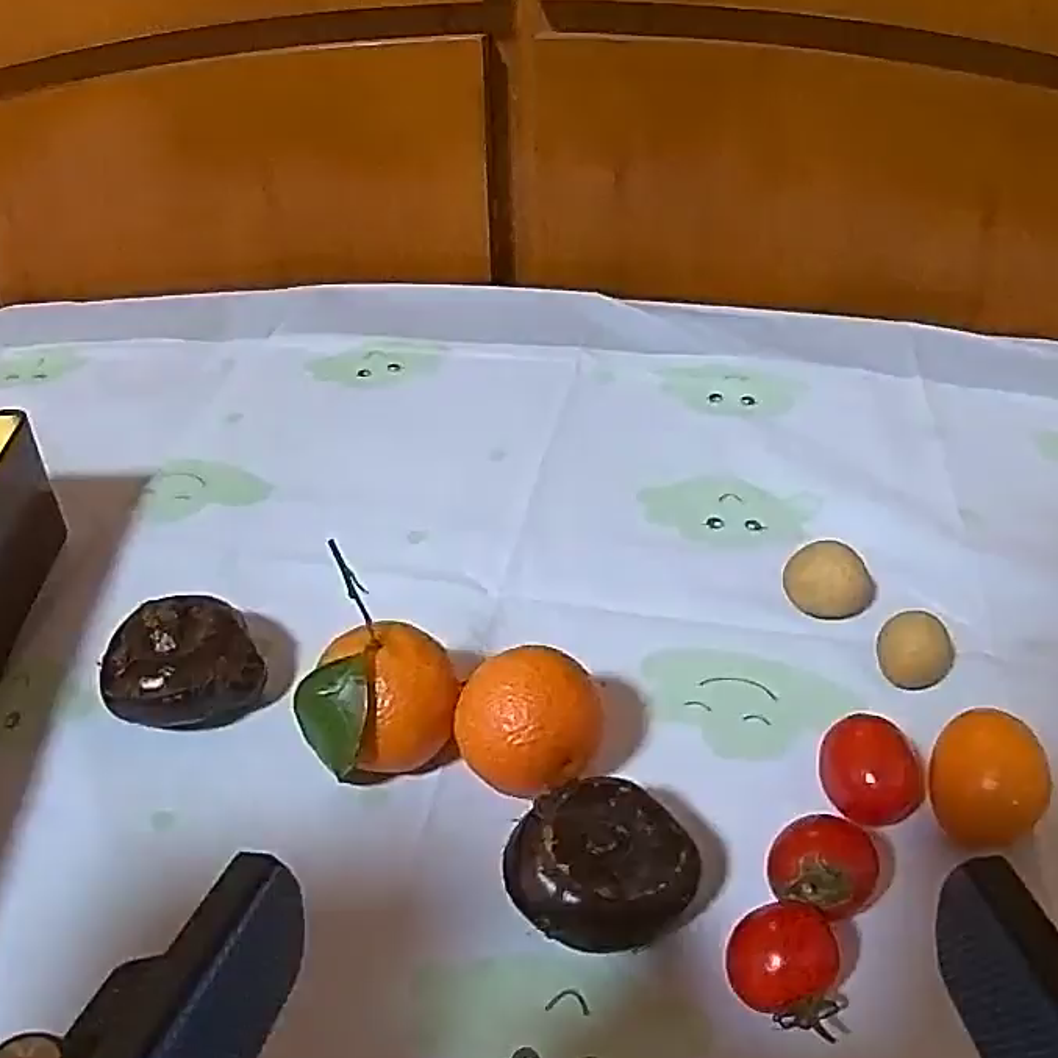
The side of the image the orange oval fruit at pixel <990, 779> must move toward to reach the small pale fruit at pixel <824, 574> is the left.
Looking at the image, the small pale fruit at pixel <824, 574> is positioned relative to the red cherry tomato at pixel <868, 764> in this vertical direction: up.
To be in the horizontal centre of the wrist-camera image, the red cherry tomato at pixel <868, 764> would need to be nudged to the left.
